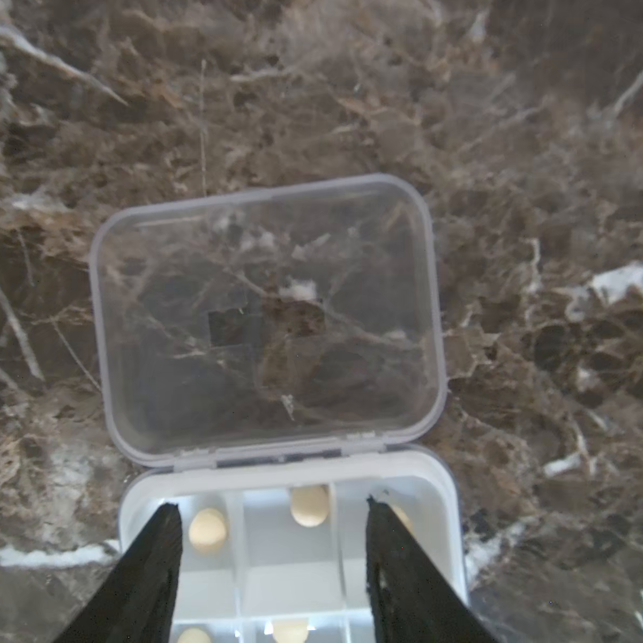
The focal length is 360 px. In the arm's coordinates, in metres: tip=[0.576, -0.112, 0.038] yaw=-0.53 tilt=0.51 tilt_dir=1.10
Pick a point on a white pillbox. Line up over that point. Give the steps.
White pillbox: at (290, 556)
Where the gripper would land: (273, 497)
Offset right in the image: about 0.005 m
Offset up in the image: about -0.018 m
Image right, in the arm's axes = (cos(yaw), sin(yaw)) = (cos(-0.53), sin(-0.53)) = (0.863, -0.506)
Image up, in the arm's axes = (-sin(yaw), cos(yaw)) = (0.506, 0.863)
Move = offset right * image right + offset up * image up = 0.005 * (0.863, -0.506) + (-0.018) * (0.506, 0.863) = (-0.005, -0.018) m
Goal = tip + move = (0.576, -0.112) + (-0.005, -0.018) = (0.571, -0.130) m
Distance to move = sqrt((-0.005)^2 + (-0.018)^2) = 0.019 m
Lined up before moving (within 0.02 m)? 0.019 < 0.02, so yes
